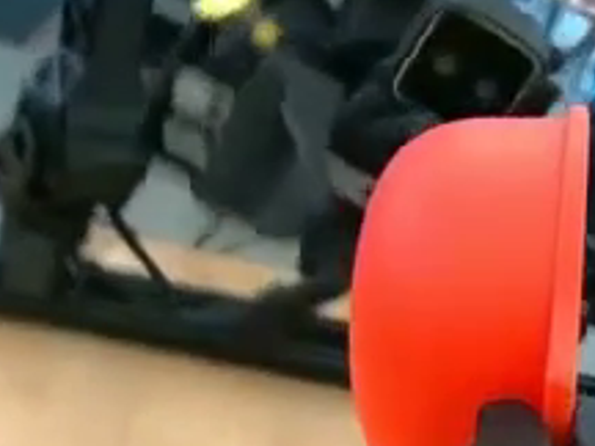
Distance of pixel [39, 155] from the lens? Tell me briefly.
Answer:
The z-distance from the camera to pixel [39, 155] is 591 millimetres.
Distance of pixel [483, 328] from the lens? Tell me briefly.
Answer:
The z-distance from the camera to pixel [483, 328] is 106 millimetres.
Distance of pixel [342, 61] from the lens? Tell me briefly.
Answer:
The z-distance from the camera to pixel [342, 61] is 374 millimetres.
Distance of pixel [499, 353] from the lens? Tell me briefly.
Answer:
The z-distance from the camera to pixel [499, 353] is 105 millimetres.
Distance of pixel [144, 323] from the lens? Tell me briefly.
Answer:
The z-distance from the camera to pixel [144, 323] is 640 millimetres.
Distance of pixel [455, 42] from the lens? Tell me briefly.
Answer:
The z-distance from the camera to pixel [455, 42] is 323 millimetres.
